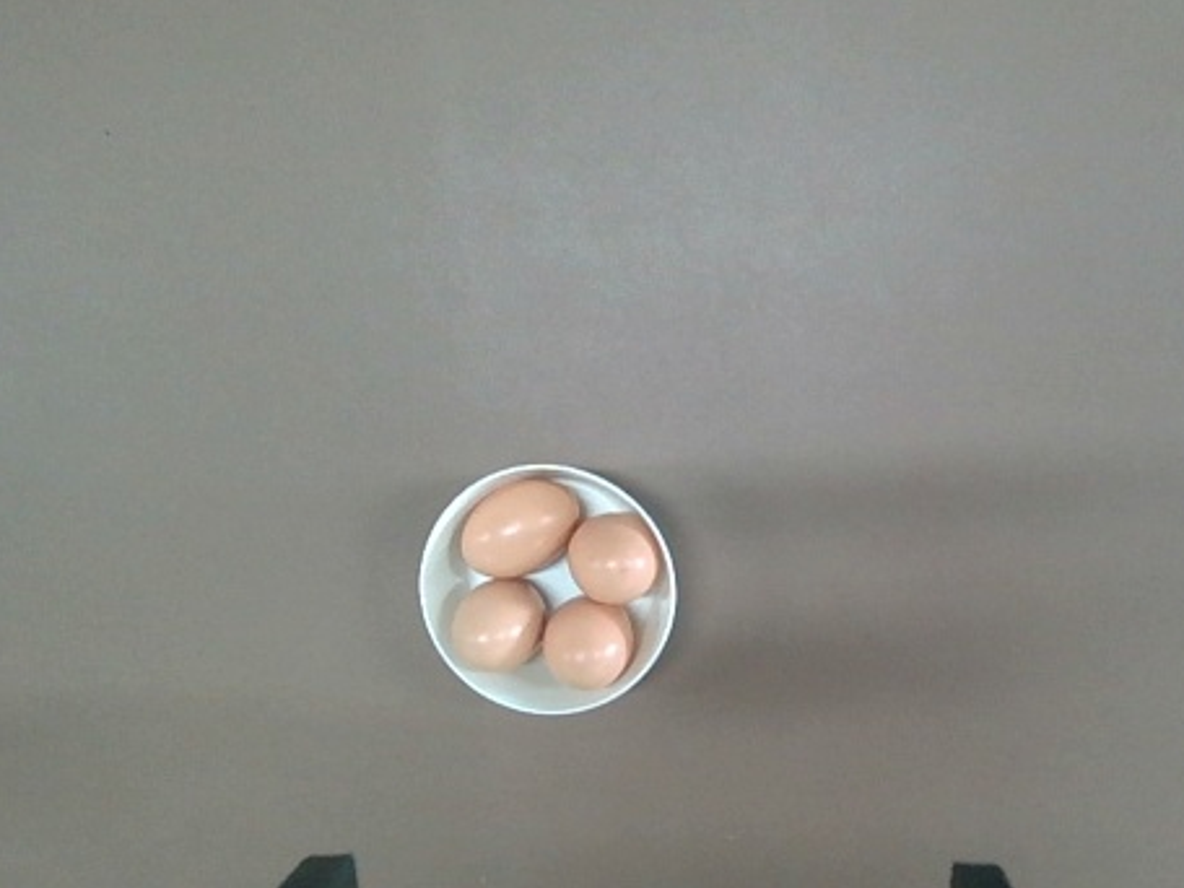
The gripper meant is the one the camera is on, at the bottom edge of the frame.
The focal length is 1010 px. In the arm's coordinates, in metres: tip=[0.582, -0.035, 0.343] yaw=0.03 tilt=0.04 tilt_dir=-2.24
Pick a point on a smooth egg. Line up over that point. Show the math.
Smooth egg: pixel (588, 634)
Where the gripper would land: (719, 540)
Error right in the image ≈ -0.060 m
Error up in the image ≈ -0.036 m
Image right, in the arm's axes = (cos(yaw), sin(yaw)) = (cos(0.03), sin(0.03)) = (1.000, 0.030)
Image up, in the arm's axes = (-sin(yaw), cos(yaw)) = (-0.030, 1.000)
Move = error right × image right + error up × image up = -0.060 × (1.000, 0.030) + (-0.036) × (-0.030, 1.000) = (-0.059, -0.038) m
Goal = tip + move = (0.582, -0.035) + (-0.059, -0.038) = (0.523, -0.073) m
Distance to move = √((-0.059)² + (-0.038)²) = 0.070 m
Lined up before the move (within 0.02 m)? 0.070 ≥ 0.02, so no
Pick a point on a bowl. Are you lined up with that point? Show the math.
Bowl: pixel (530, 691)
Where the gripper would land: (719, 540)
Error right in the image ≈ -0.090 m
Error up in the image ≈ -0.065 m
Image right, in the arm's axes = (cos(yaw), sin(yaw)) = (cos(0.03), sin(0.03)) = (1.000, 0.030)
Image up, in the arm's axes = (-sin(yaw), cos(yaw)) = (-0.030, 1.000)
Move = error right × image right + error up × image up = -0.090 × (1.000, 0.030) + (-0.065) × (-0.030, 1.000) = (-0.088, -0.068) m
Goal = tip + move = (0.582, -0.035) + (-0.088, -0.068) = (0.494, -0.103) m
Distance to move = √((-0.088)² + (-0.068)²) = 0.111 m
Lined up (within 0.02 m)? 0.111 ≥ 0.02, so no
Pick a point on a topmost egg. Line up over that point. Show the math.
Topmost egg: pixel (520, 528)
Where the gripper would land: (719, 540)
Error right in the image ≈ -0.092 m
Error up in the image ≈ 0.013 m
Image right, in the arm's axes = (cos(yaw), sin(yaw)) = (cos(0.03), sin(0.03)) = (1.000, 0.030)
Image up, in the arm's axes = (-sin(yaw), cos(yaw)) = (-0.030, 1.000)
Move = error right × image right + error up × image up = -0.092 × (1.000, 0.030) + 0.013 × (-0.030, 1.000) = (-0.092, 0.010) m
Goal = tip + move = (0.582, -0.035) + (-0.092, 0.010) = (0.490, -0.025) m
Distance to move = √((-0.092)² + 0.010²) = 0.093 m
Lined up before the move (within 0.02 m)? 0.093 ≥ 0.02, so no
